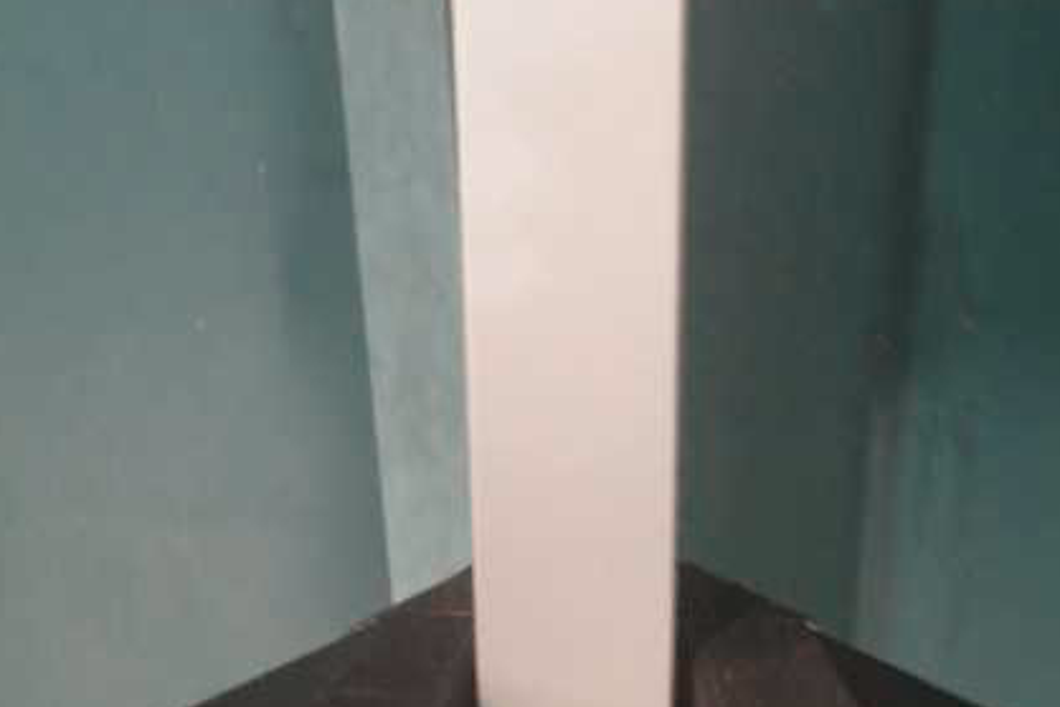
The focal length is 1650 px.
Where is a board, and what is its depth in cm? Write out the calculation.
Position in the image: (566, 267)
Edges: (470, 482), (675, 482)
Size in the image = 675 - 470 = 205 px
True size ≈ 1.4 cm
Distance from the camera = focal length × true size / size in the image = 1650 × 1.4 / 205 = 11.3 cm
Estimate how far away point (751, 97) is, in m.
0.17
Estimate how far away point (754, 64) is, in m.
0.17
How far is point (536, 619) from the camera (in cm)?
11.9
